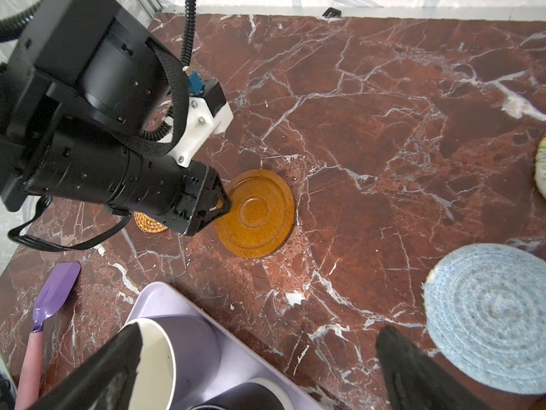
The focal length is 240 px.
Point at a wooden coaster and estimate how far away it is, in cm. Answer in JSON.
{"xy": [253, 230], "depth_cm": 30.0}
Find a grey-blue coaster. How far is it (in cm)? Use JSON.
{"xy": [510, 326], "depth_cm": 19.4}
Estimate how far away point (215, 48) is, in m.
0.446
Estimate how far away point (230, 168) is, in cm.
35.3
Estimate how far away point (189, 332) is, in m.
0.245
